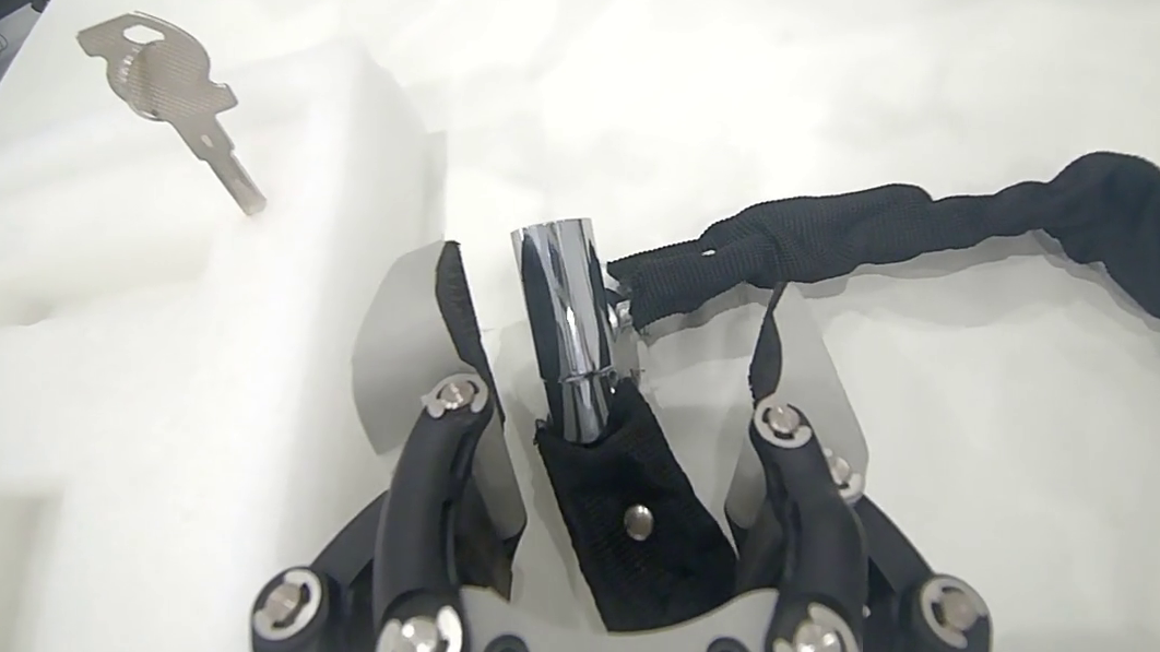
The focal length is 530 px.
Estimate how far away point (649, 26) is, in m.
0.206
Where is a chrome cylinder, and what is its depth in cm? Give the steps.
Position in the image: (565, 321)
Endpoints: (551, 222), (596, 440)
Apparent span = √((596 − 551)² + (440 − 222)²) = 223 px
Actual span ≈ 4.7 cm
Depth = focal length × actual span ÷ apparent span = 530 × 4.7 ÷ 223 = 11.2 cm
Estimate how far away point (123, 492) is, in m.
0.118
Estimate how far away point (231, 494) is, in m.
0.114
